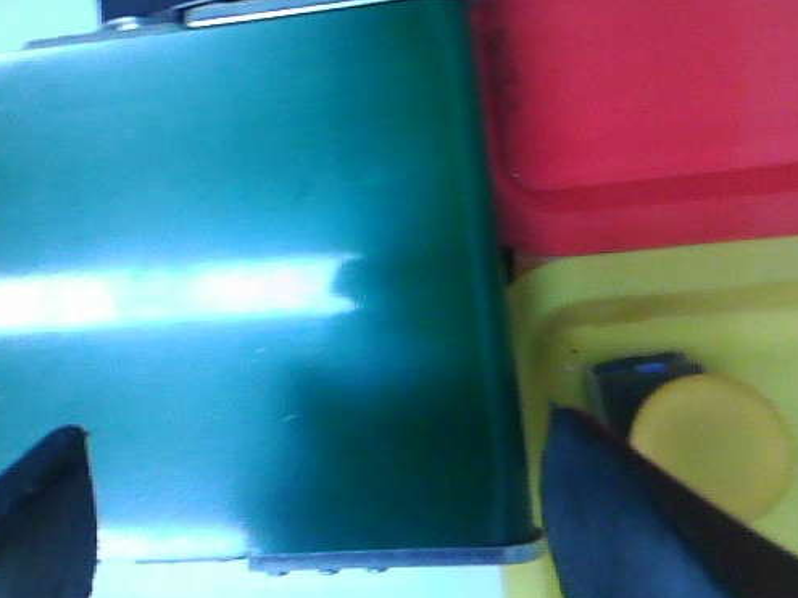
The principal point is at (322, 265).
Q1. hey, could you tell me where the yellow button is compared to the gripper's fingertips? i'd like x, y, z in cm, with the camera's axes being x right, y forward, z up.
A1. 9.3, 7.5, -0.7

